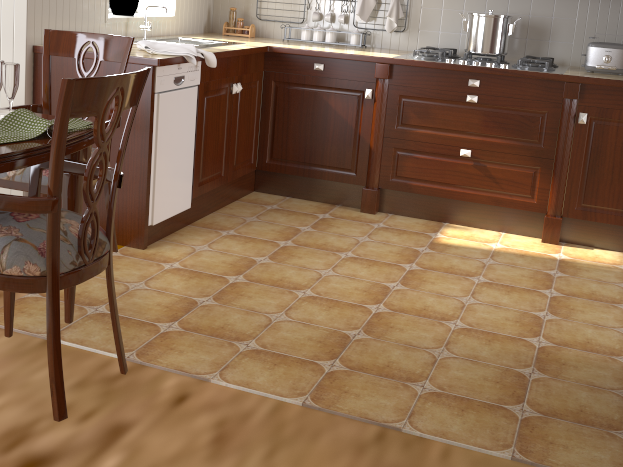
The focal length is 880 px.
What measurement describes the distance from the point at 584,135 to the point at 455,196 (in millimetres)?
676

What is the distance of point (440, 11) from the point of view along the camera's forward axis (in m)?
4.88

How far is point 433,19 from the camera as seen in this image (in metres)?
4.90

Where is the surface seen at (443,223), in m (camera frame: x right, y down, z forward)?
(0.67, -0.06, 4.58)

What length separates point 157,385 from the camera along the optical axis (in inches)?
101

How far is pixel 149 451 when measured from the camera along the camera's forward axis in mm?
2219

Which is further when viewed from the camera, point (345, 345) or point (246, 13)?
point (246, 13)

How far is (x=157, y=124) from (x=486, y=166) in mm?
1710

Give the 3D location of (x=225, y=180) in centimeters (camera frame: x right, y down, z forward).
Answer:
(-43, -27, 443)

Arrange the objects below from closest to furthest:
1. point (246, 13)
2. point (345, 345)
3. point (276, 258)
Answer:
point (345, 345)
point (276, 258)
point (246, 13)

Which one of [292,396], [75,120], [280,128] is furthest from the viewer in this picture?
[280,128]

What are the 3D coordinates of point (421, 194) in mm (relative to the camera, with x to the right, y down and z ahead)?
(556, -202, 4567)

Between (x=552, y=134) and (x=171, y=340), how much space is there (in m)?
2.30

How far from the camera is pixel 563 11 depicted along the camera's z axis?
4.69 m

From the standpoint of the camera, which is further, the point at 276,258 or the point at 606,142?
the point at 606,142

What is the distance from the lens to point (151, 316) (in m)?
3.02

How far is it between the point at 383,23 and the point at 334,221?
1.30 metres

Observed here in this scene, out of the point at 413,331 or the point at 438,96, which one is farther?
the point at 438,96

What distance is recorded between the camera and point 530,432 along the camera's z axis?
8.24 feet

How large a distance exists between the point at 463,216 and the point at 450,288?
102 centimetres

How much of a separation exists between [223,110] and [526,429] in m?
2.29

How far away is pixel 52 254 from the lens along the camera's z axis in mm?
1833

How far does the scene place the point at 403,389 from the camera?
2685mm
